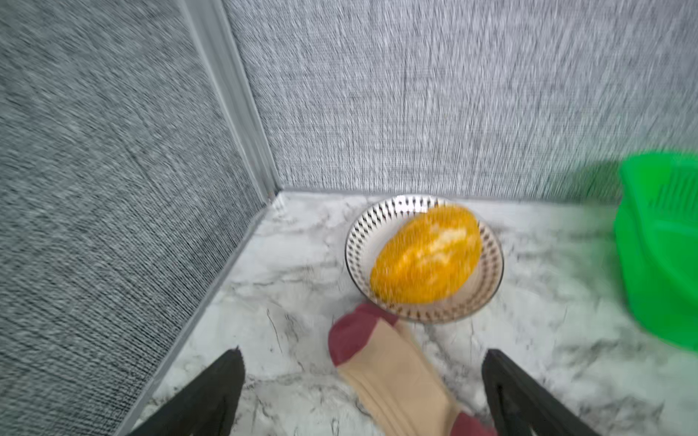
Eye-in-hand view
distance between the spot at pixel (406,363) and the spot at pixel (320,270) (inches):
6.2
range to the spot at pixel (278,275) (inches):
13.5
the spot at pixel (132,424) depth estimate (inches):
9.7
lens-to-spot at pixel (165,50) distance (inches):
13.3
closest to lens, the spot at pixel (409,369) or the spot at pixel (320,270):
spot at pixel (409,369)
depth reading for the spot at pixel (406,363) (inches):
9.0
